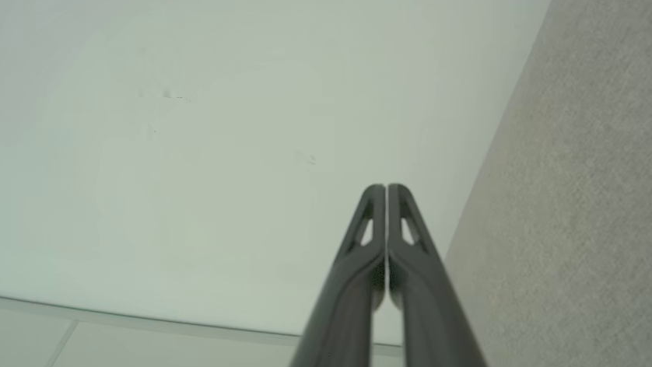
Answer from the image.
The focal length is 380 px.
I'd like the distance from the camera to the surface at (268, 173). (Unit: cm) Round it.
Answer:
80 cm
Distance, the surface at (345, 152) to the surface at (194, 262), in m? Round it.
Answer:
0.50 m
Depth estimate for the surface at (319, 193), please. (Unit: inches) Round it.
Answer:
32 in
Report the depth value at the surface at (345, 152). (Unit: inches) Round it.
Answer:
29 in
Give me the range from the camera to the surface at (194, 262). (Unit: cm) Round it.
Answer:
99 cm
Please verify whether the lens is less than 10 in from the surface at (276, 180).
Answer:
no
